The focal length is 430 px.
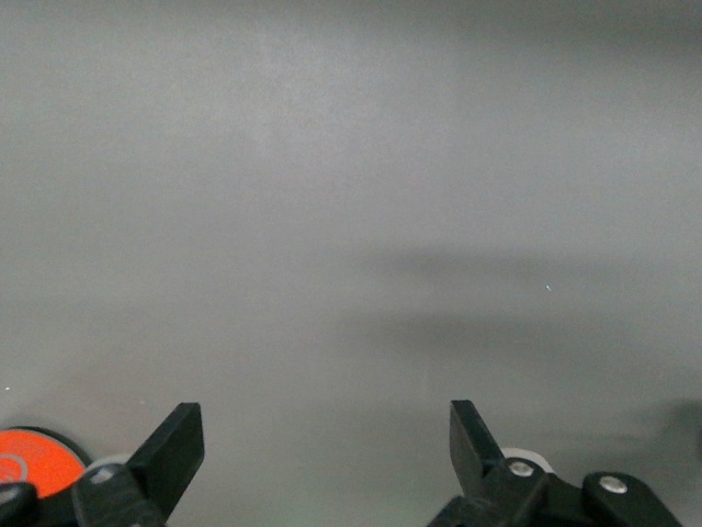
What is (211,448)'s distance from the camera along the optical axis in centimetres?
58.8

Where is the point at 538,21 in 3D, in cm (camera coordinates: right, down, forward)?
(19.3, -26.0, 44.4)

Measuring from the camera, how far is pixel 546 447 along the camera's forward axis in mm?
568

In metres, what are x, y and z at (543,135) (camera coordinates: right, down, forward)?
(0.211, -0.148, 0.472)

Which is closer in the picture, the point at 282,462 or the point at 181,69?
the point at 181,69

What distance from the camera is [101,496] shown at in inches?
3.86

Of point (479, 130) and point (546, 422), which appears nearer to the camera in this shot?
point (479, 130)

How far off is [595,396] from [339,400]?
0.33 m

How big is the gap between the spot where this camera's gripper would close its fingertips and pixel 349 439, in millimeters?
445

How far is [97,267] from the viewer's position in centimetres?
52.9

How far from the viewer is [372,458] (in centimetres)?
58.1

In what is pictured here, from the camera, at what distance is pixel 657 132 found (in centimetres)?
46.6

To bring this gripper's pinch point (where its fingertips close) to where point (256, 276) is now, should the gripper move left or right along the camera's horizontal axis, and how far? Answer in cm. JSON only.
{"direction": "left", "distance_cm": 11.1}

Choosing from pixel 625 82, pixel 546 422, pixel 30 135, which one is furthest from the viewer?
pixel 546 422

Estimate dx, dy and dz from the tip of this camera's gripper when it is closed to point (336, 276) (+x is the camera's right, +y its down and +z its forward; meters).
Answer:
(-0.012, -0.053, 0.356)

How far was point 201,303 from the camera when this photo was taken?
535mm

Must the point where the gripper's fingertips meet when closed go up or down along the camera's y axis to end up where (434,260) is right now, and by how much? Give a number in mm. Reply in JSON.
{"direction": "up", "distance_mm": 71}

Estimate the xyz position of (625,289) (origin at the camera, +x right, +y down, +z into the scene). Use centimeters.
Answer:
(32.9, 2.5, 51.1)

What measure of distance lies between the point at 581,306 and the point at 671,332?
0.12 metres

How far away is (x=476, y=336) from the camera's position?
0.53 m

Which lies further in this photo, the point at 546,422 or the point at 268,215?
the point at 546,422

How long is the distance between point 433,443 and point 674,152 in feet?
1.49

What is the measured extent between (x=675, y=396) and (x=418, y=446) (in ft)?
1.10

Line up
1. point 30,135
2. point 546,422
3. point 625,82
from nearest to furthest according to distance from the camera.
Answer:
point 625,82 → point 30,135 → point 546,422

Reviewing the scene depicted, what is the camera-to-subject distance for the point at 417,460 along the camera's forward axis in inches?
22.83

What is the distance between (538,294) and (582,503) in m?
0.45

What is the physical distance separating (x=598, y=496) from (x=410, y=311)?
1.426 feet
